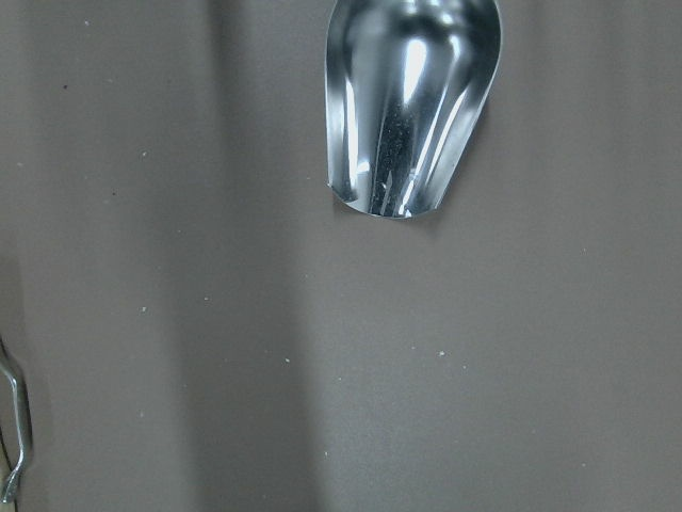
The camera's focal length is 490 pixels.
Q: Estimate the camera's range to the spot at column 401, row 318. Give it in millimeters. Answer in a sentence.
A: In camera coordinates, the spot at column 401, row 318 has a depth of 315 mm.
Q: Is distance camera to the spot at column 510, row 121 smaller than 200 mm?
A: no
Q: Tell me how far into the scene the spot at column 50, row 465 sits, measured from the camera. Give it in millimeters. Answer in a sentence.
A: From the viewpoint of this photo, the spot at column 50, row 465 is 338 mm away.
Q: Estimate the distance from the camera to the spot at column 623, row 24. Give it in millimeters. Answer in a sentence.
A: Looking through the camera, the spot at column 623, row 24 is about 293 mm away.
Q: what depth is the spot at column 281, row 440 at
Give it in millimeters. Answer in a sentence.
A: From where the picture was taken, the spot at column 281, row 440 is about 326 mm away.
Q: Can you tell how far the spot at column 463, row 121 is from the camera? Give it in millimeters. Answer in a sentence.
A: The distance from the camera to the spot at column 463, row 121 is 280 mm.
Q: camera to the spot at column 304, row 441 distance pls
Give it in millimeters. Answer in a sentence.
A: Looking through the camera, the spot at column 304, row 441 is about 325 mm away.
